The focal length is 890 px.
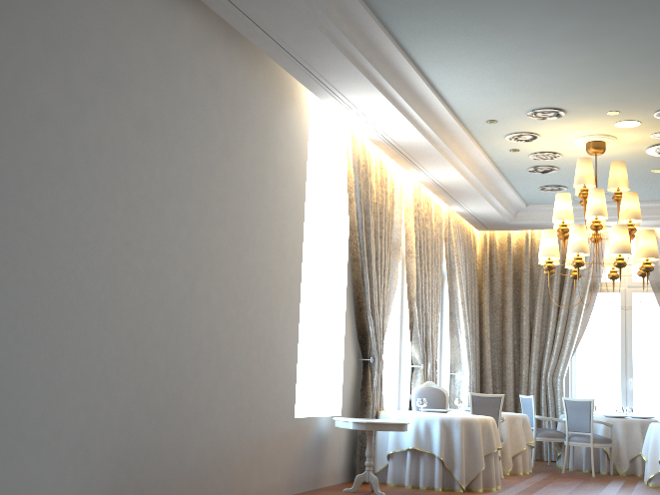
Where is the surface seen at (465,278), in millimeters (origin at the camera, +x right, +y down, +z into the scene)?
(2324, 538, 15363)

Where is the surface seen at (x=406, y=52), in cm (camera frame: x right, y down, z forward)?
(74, -188, 856)

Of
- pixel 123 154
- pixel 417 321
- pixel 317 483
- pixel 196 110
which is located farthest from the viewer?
pixel 417 321

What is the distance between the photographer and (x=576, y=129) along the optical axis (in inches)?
428

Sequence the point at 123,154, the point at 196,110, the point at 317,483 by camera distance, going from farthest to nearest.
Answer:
1. the point at 317,483
2. the point at 196,110
3. the point at 123,154

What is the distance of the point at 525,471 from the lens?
12879 millimetres

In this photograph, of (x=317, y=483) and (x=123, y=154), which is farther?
(x=317, y=483)

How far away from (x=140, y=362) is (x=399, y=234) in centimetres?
624

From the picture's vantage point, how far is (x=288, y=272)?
8963 mm

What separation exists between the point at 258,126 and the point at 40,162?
126 inches

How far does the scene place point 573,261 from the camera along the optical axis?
34.5 ft

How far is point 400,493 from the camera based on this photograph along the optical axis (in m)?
9.64

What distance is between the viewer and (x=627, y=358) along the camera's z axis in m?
15.8

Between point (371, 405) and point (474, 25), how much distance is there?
4.79 m

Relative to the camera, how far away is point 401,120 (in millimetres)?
9883

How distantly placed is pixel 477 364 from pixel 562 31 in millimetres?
8981

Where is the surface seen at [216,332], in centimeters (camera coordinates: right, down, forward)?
(-97, 73, 753)

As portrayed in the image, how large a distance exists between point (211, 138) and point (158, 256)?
4.32 feet

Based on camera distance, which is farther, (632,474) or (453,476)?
(632,474)

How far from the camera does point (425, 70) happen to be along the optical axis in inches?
356

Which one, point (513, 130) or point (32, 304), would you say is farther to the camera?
point (513, 130)

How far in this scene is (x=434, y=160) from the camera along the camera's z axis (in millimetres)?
11568

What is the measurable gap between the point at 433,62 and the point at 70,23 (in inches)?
163
